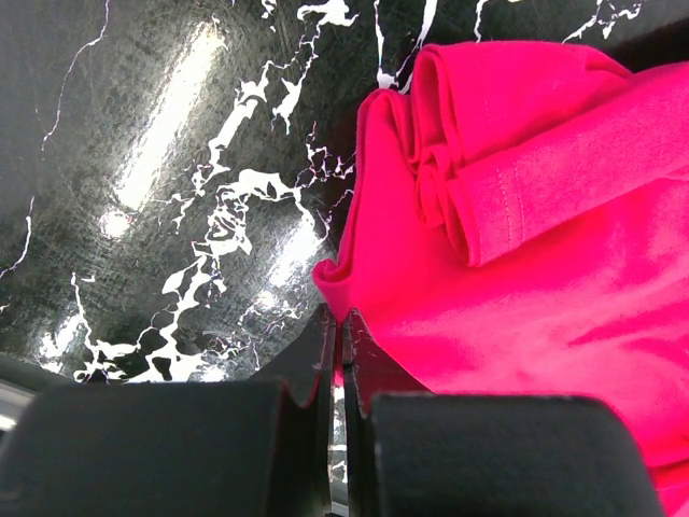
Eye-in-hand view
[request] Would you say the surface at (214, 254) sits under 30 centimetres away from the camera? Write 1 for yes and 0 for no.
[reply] 1
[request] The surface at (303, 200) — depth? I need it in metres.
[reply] roughly 0.200 metres
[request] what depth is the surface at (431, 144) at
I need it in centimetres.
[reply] roughly 17.1 centimetres
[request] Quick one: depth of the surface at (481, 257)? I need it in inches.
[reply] roughly 6.6 inches
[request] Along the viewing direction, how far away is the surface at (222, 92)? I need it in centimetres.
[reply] roughly 17.6 centimetres
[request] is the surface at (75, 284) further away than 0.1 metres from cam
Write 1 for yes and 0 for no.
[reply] 1
